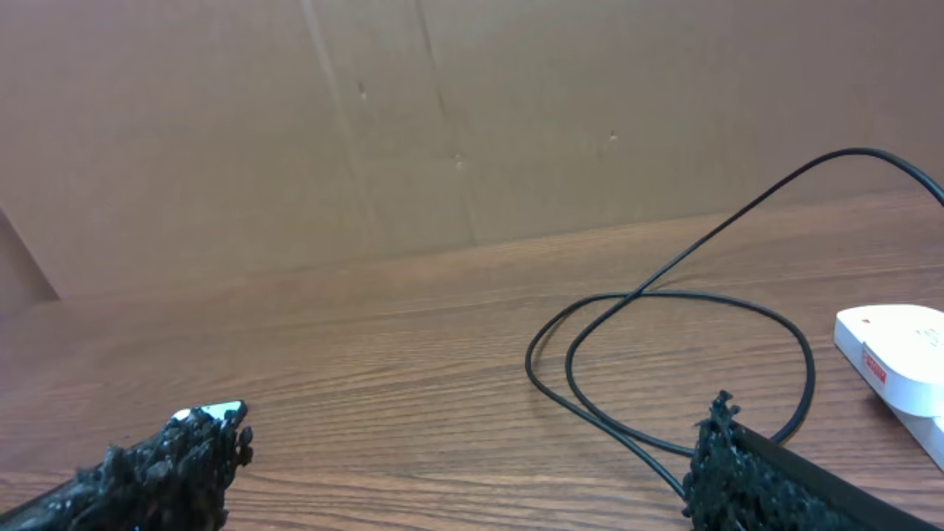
**How far is the white adapter at (887,353) from my fingertips, in millimeters?**
287 millimeters

